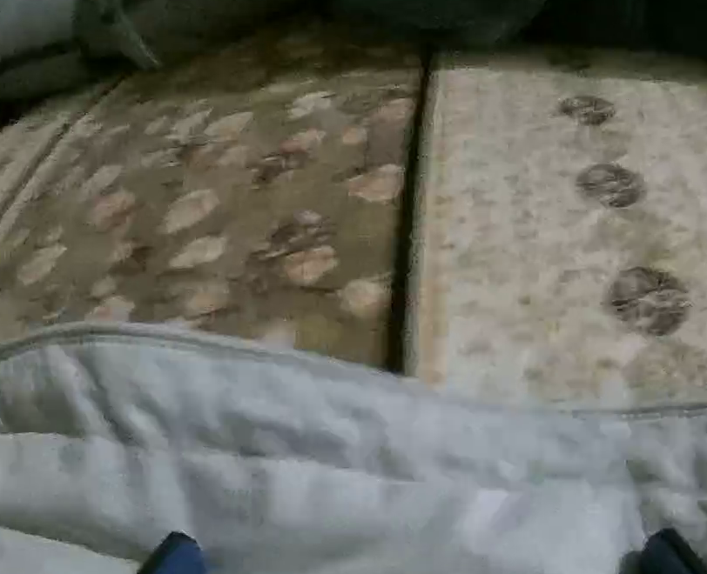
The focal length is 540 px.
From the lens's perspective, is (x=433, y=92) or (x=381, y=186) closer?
(x=381, y=186)

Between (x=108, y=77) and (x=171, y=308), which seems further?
(x=108, y=77)

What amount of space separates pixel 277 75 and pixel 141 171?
0.172m

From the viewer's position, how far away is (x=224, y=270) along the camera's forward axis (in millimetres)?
321

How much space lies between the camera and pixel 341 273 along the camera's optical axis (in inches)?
11.96

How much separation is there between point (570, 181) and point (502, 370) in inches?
6.45

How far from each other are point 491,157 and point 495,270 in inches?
4.47

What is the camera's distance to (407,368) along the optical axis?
0.256 m

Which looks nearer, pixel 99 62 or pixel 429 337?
pixel 429 337

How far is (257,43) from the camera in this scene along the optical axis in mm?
598

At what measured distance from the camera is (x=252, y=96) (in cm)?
48.6

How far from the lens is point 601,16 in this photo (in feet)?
1.476

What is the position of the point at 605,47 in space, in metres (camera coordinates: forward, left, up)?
(0.478, -0.250, 0.262)

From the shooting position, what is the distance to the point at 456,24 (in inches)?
18.93

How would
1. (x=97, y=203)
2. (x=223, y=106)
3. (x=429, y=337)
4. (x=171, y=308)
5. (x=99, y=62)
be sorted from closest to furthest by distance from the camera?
(x=429, y=337) < (x=171, y=308) < (x=97, y=203) < (x=223, y=106) < (x=99, y=62)

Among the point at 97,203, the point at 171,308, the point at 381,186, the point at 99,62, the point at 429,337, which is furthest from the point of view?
the point at 99,62

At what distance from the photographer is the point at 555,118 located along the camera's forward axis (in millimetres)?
396

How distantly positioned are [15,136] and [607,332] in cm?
74.2

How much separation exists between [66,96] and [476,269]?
665 mm

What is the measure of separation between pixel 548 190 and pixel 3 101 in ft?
2.674

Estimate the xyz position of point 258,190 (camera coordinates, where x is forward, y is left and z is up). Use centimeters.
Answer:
(37.2, 6.8, 6.9)

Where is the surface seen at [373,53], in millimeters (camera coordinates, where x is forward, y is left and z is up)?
(517, -15, 242)

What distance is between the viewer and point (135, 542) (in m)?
0.127
